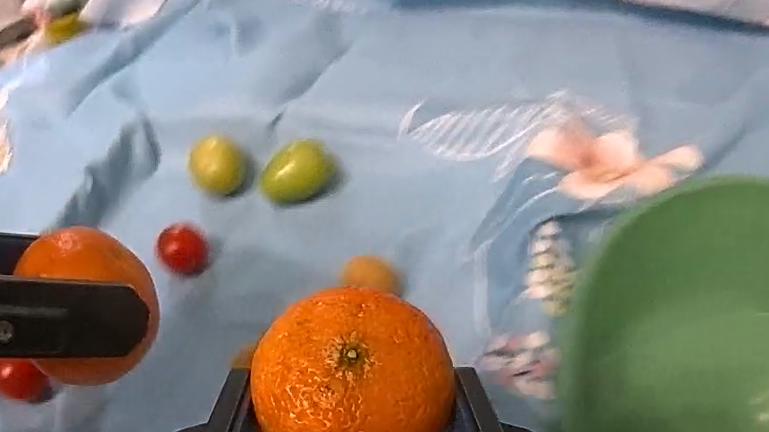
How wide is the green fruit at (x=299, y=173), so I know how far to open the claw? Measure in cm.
4.3 centimetres
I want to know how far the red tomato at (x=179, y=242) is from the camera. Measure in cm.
28.6 centimetres
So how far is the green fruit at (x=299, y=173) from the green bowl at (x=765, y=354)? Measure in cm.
26.6 centimetres
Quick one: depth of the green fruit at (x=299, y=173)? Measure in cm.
31.6 centimetres
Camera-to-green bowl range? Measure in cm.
19.5 centimetres
